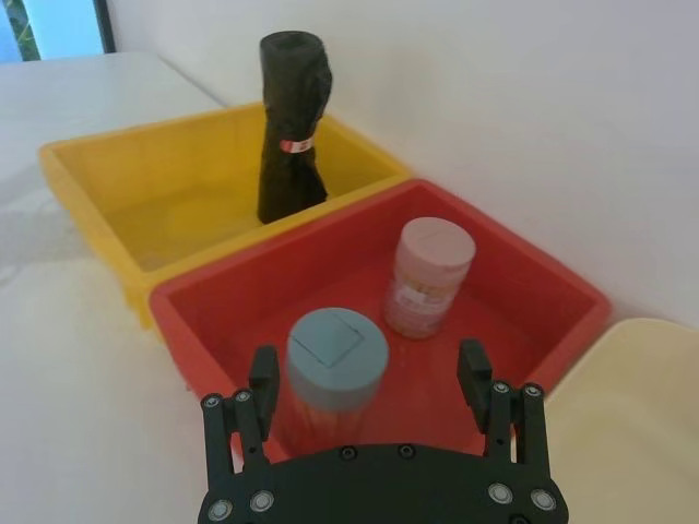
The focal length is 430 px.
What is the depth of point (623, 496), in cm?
25.9
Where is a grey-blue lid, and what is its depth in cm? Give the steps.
Pixel: (339, 348)
Endpoints: (338, 308), (338, 409)
Size in pixels = 409 - 308 = 101 px
Real size ≈ 5.0 cm
Distance from the camera = focal length * real size / size in pixels = 430 * 5.0 / 101 = 21.3 cm
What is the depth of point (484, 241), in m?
0.331
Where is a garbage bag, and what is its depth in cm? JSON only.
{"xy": [297, 76], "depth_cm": 29.0}
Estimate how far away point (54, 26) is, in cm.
97.0
